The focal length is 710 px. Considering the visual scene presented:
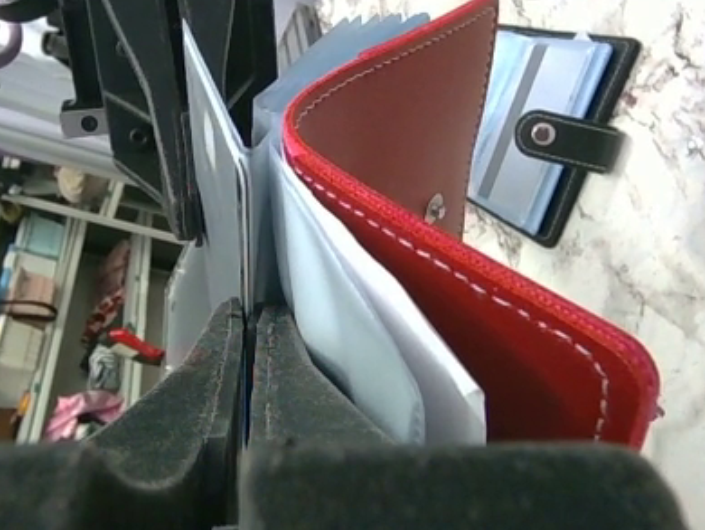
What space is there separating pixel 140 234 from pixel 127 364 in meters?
0.65

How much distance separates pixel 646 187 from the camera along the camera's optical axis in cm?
30.8

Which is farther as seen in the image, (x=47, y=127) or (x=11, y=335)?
(x=11, y=335)

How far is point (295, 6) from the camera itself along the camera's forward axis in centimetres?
87.3

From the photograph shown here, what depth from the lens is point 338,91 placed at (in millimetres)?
142

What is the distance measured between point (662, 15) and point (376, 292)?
282 millimetres

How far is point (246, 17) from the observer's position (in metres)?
0.23

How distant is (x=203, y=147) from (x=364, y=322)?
7.3cm

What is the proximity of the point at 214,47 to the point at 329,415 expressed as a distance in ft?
0.46

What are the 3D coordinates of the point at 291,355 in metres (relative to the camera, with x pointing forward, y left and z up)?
(0.111, 0.010, -0.014)

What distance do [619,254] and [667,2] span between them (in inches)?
4.49

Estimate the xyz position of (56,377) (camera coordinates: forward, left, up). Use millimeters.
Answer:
(2406, 1029, -391)

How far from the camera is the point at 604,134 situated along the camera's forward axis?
0.32 meters

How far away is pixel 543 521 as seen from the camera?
0.03 metres

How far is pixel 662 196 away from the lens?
0.30m

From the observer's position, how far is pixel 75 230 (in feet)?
9.32

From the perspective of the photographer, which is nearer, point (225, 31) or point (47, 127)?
point (225, 31)

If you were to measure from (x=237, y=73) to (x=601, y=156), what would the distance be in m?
0.17

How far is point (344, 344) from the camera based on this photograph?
0.360 ft

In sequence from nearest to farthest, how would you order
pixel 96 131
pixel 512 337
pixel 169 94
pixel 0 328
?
pixel 512 337 < pixel 169 94 < pixel 96 131 < pixel 0 328

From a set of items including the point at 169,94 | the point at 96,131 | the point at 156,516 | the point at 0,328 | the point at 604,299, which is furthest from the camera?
the point at 0,328

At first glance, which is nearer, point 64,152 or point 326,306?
point 326,306

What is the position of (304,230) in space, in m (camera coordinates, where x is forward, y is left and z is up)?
(0.116, 0.008, 0.006)
